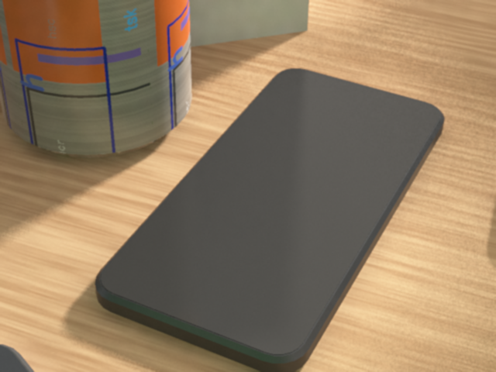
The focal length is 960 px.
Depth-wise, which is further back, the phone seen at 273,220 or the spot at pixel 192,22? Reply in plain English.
Seen from the camera, of the phone seen at 273,220 and the spot at pixel 192,22 the further one is the spot at pixel 192,22.
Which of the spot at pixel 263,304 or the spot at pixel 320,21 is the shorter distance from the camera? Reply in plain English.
Between the spot at pixel 263,304 and the spot at pixel 320,21, the one more in the foreground is the spot at pixel 263,304.
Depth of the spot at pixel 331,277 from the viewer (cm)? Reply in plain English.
The range from the camera to the spot at pixel 331,277 is 30.3 centimeters.
